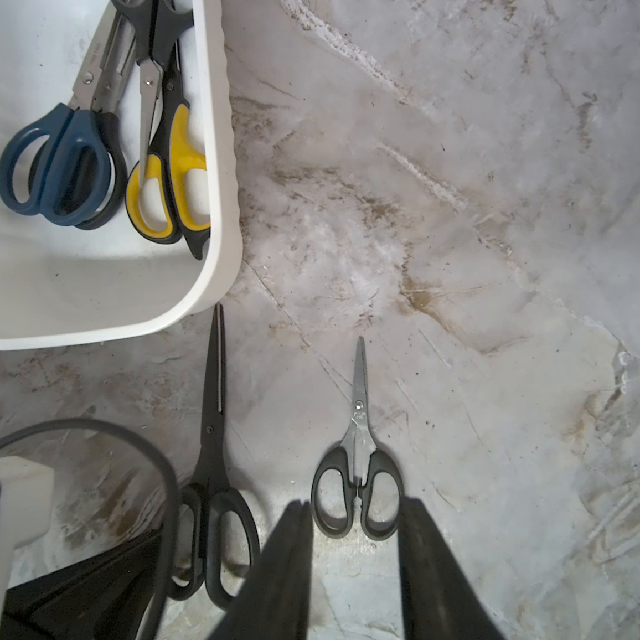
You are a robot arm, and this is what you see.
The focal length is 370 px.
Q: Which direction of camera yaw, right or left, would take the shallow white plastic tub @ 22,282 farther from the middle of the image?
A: right
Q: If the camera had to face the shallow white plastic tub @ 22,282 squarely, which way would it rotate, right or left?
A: left
